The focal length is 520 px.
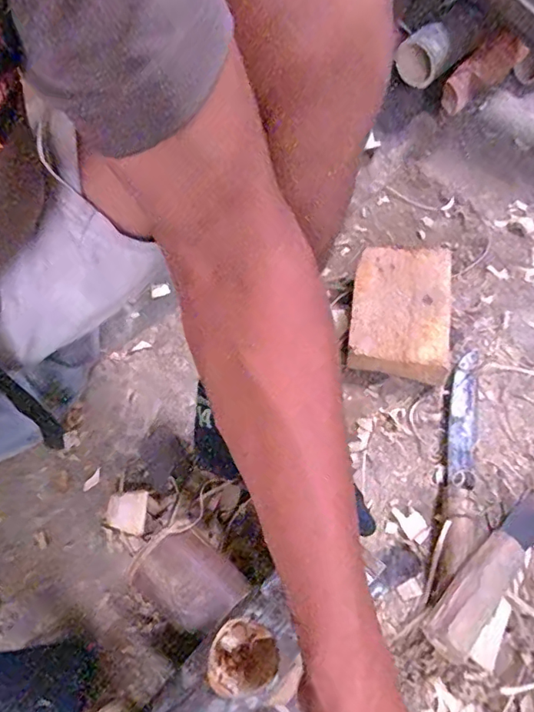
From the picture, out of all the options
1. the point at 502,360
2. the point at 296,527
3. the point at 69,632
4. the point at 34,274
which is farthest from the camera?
the point at 502,360

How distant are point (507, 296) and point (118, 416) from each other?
51.2 centimetres

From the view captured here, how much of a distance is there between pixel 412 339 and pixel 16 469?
48.1 cm

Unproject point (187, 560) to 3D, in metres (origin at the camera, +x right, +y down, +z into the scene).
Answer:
(-0.076, 0.197, 0.488)

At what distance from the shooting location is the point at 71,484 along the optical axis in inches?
22.92

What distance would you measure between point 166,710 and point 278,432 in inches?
11.78

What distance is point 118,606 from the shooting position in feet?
1.70

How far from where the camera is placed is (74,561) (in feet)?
1.78

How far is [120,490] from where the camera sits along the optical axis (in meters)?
0.57

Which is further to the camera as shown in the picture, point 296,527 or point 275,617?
point 275,617

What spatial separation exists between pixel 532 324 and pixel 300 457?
52.6 centimetres

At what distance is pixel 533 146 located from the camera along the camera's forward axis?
837mm

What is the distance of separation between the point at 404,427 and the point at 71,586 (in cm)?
40.6

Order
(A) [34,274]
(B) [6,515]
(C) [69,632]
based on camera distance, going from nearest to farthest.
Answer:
(A) [34,274] → (C) [69,632] → (B) [6,515]

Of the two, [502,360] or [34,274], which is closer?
[34,274]

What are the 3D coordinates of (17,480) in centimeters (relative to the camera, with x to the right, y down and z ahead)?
(-28.7, 14.4, 58.5)

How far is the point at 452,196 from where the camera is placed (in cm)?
78.9

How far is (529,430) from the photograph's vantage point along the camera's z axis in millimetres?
595

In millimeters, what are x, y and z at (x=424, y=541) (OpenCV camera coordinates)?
(167, 198, 543)

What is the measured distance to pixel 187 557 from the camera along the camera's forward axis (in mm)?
490

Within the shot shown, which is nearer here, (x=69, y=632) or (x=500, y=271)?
(x=69, y=632)

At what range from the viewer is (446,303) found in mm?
627

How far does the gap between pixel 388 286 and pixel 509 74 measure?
0.45 metres
